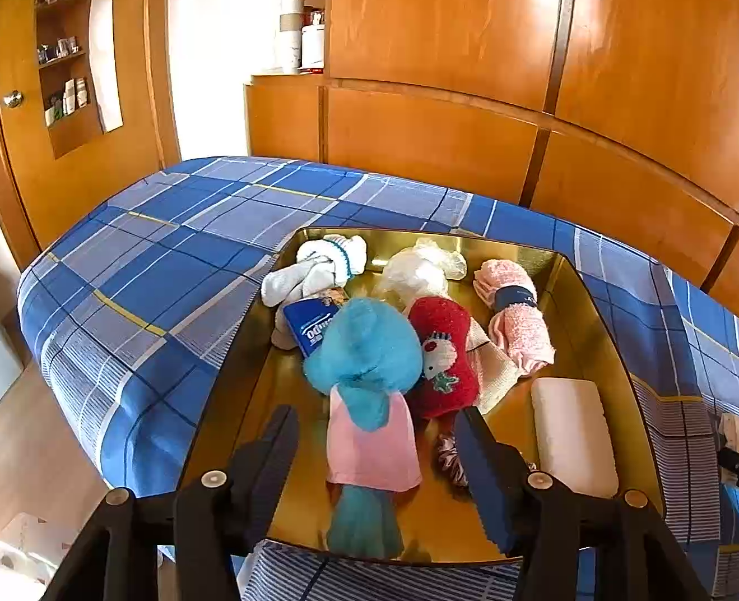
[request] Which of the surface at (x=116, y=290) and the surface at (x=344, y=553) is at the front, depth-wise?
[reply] the surface at (x=344, y=553)
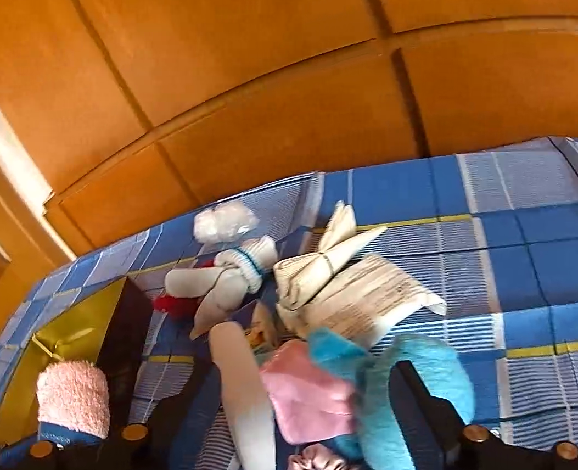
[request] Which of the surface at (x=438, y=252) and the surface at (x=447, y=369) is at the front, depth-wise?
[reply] the surface at (x=447, y=369)
